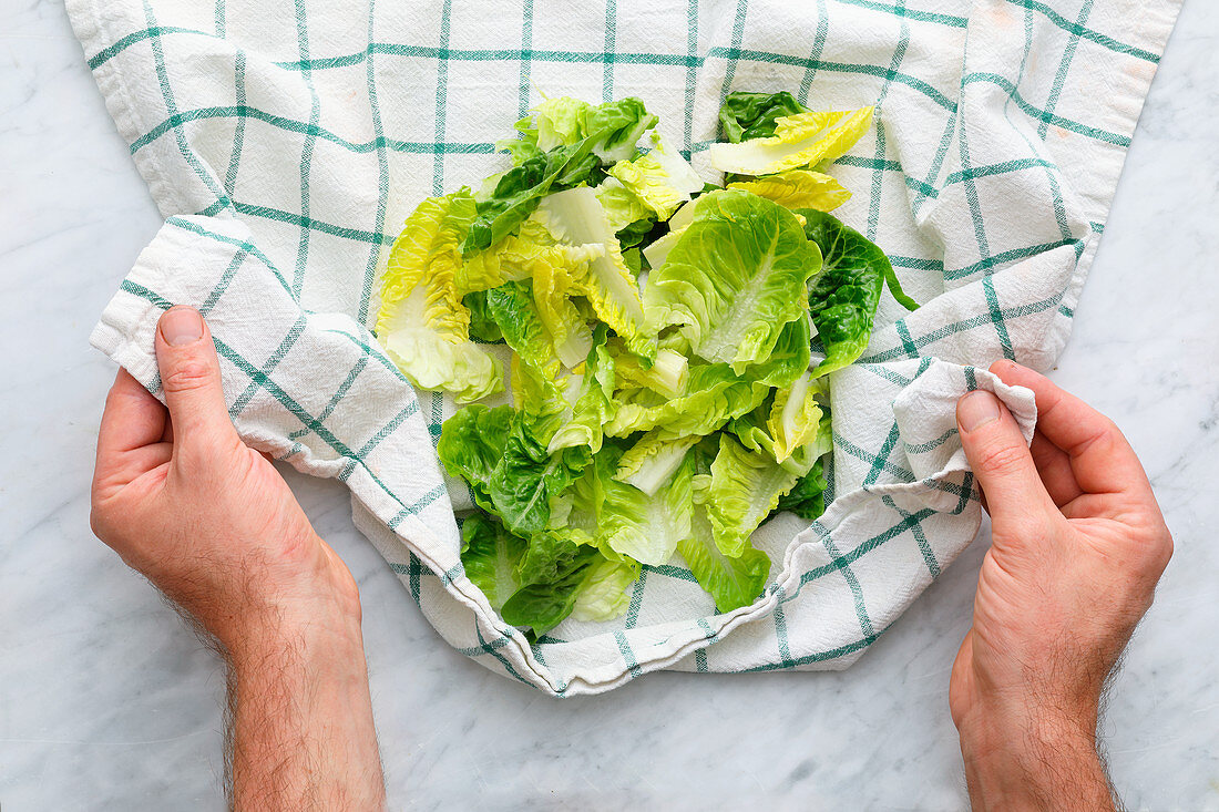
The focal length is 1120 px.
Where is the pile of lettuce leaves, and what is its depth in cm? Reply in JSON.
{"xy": [636, 346], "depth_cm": 65.3}
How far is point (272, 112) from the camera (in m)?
0.67
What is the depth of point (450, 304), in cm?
67.9
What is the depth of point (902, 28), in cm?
68.0
